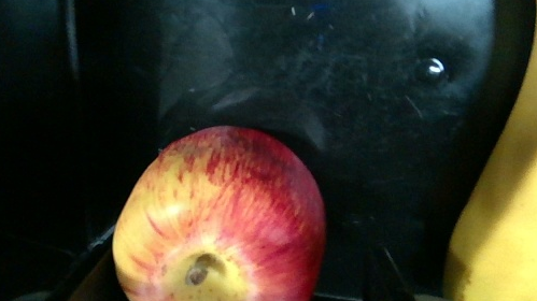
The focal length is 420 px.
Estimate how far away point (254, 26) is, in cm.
16.6
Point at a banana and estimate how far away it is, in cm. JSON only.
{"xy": [533, 221], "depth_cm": 13.2}
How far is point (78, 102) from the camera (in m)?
0.19
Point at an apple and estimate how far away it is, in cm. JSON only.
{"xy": [218, 235], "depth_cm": 12.0}
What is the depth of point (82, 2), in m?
0.17
